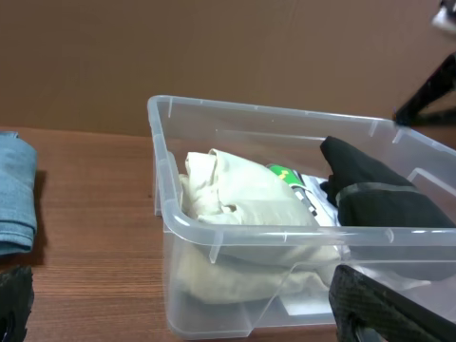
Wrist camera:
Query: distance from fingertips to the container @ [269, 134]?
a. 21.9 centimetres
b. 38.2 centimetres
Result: b. 38.2 centimetres
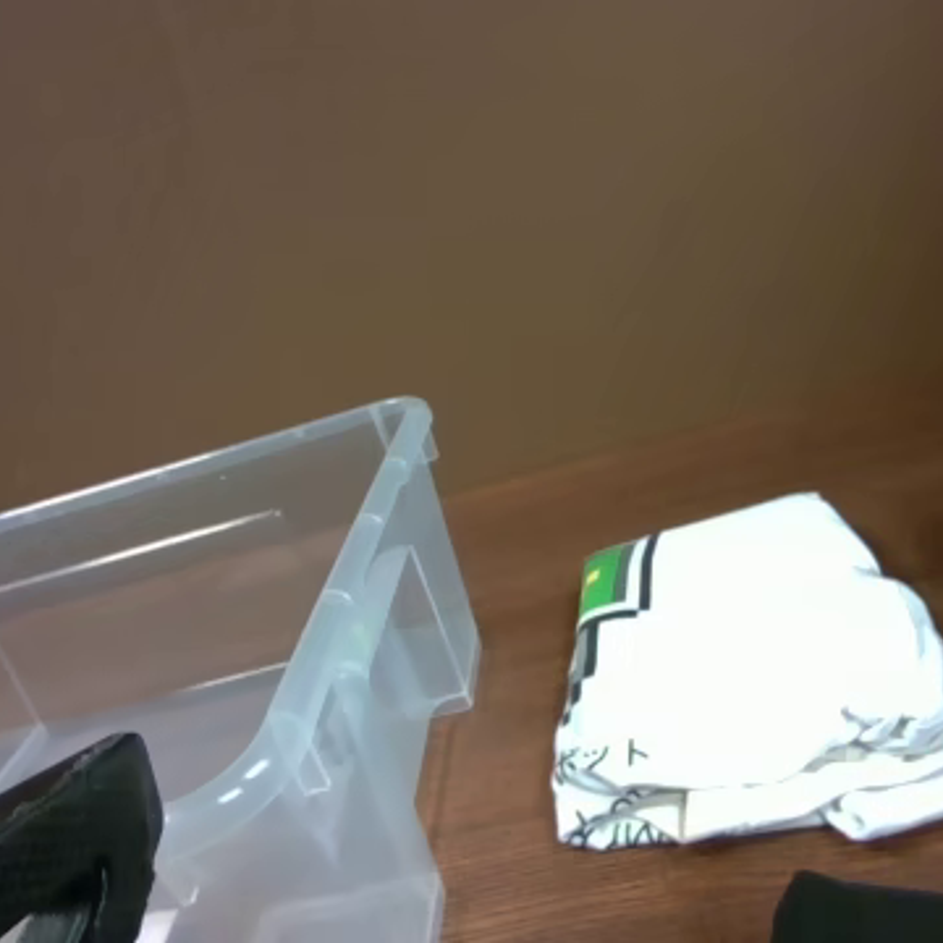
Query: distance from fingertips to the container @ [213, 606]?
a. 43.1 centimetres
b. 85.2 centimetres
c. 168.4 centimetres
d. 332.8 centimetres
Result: a. 43.1 centimetres
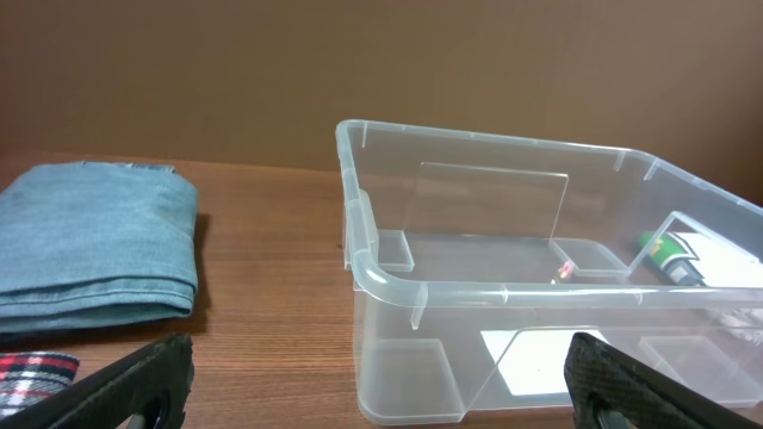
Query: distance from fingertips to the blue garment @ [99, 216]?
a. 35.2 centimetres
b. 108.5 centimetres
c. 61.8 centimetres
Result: a. 35.2 centimetres
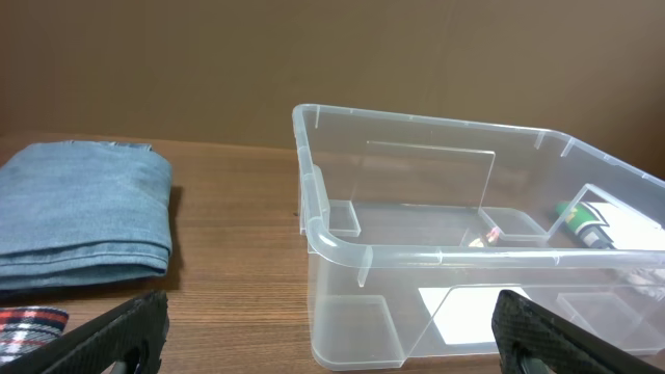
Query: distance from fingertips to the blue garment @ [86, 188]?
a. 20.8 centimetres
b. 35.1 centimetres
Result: b. 35.1 centimetres
